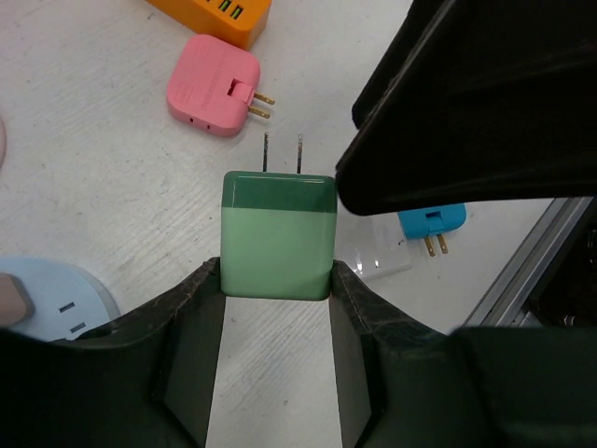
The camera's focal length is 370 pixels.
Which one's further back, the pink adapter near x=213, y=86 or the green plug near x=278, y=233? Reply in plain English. Given the pink adapter near x=213, y=86 and the green plug near x=278, y=233, the farther one from the lens is the pink adapter.
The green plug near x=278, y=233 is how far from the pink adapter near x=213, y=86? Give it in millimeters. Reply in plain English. Between the pink adapter near x=213, y=86 and the green plug near x=278, y=233, the distance is 174 mm.
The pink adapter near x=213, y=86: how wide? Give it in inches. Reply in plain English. The pink adapter near x=213, y=86 is roughly 2.3 in across.
